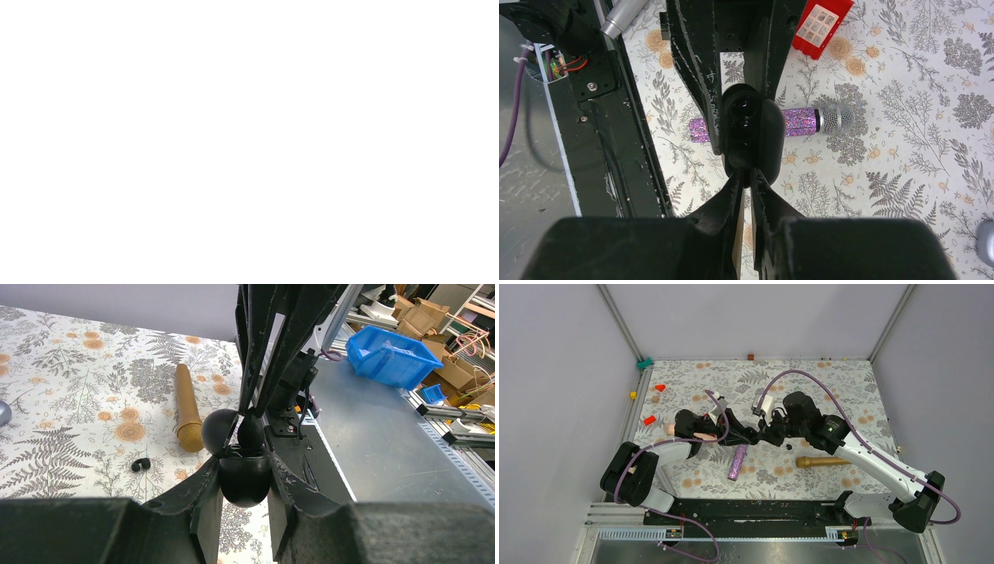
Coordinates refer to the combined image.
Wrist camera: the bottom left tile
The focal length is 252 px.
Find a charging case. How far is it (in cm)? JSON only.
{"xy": [244, 493], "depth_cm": 10.6}
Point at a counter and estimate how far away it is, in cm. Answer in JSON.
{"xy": [70, 389], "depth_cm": 44.6}
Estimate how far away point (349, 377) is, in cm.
77.0
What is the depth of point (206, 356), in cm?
64.3
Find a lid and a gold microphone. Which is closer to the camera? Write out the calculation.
Lid: at (217, 431), depth ≈ 10.9 cm
Gold microphone: at (188, 409), depth ≈ 43.8 cm
Compare the depths: 10.9 < 43.8
Closer to the camera: lid
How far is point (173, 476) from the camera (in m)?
0.378
